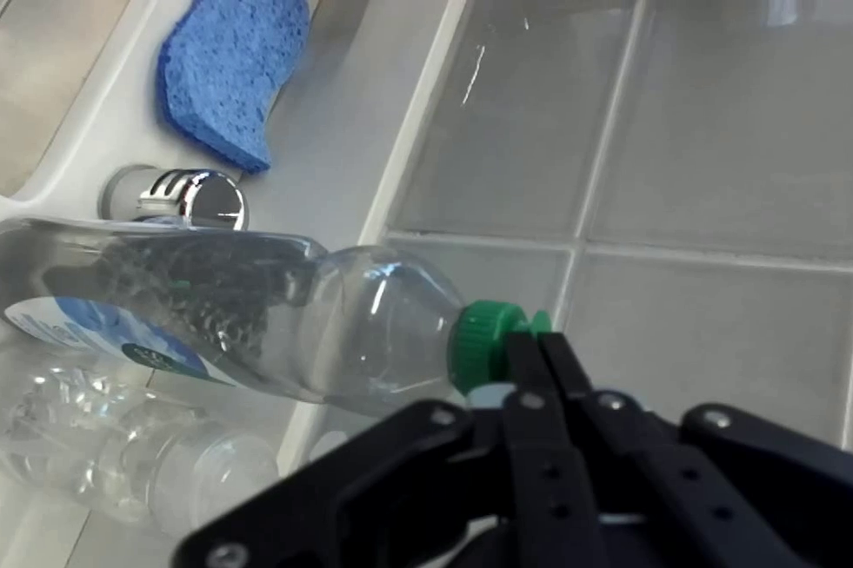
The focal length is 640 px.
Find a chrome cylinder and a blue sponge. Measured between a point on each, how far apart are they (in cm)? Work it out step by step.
Chrome cylinder: pixel (216, 201), depth ≈ 29.4 cm
Blue sponge: pixel (229, 77), depth ≈ 33.3 cm
Offset in the image plane ≈ 7.2 cm
Depth offset = 33.3 - 29.4 = 3.9 cm
Straight-line distance = √(offset in the image plane² + depth offset²) = √(7.2² + 3.9²) = 8.2 cm
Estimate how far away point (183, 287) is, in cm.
20.8
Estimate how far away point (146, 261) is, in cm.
21.8
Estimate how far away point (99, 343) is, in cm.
23.9
